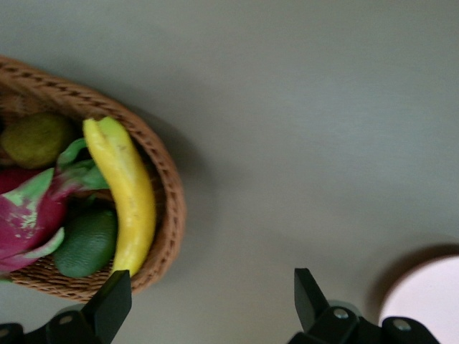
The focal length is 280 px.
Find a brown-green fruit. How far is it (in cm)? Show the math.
Location: (34, 141)
Endpoints: (14, 161), (59, 115)
Apparent size = sqrt((59 - 14)^2 + (161 - 115)^2) = 64 px
True size ≈ 6.5 cm
Depth = focal length * true size / apparent size = 280 * 6.5 / 64 = 28.4 cm
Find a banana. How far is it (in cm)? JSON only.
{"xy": [113, 152], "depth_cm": 25.7}
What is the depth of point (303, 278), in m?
0.13
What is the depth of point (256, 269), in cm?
37.6
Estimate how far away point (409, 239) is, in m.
0.35
